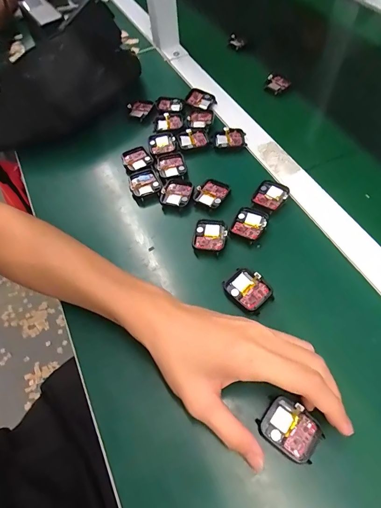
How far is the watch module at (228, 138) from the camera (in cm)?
44.9
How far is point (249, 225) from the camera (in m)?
0.37
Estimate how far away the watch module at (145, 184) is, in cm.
41.6
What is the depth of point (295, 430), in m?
0.26
